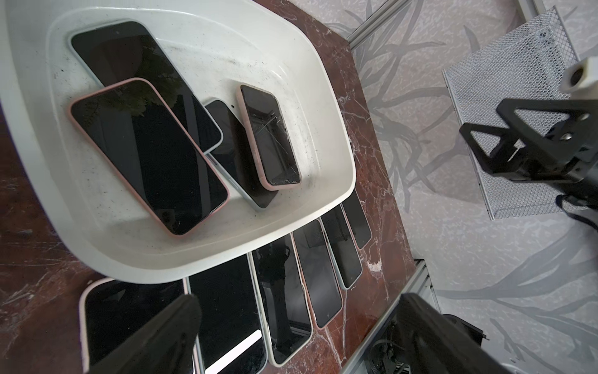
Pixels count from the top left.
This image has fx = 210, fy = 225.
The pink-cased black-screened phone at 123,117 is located twenty-three centimetres from the end effector's fingertips.
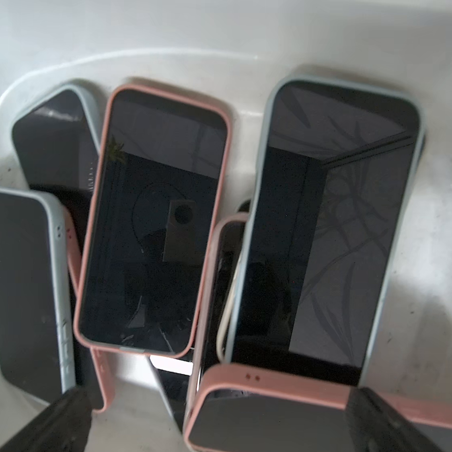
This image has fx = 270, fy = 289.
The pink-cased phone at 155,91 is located fifteen centimetres from the end effector's fingertips.
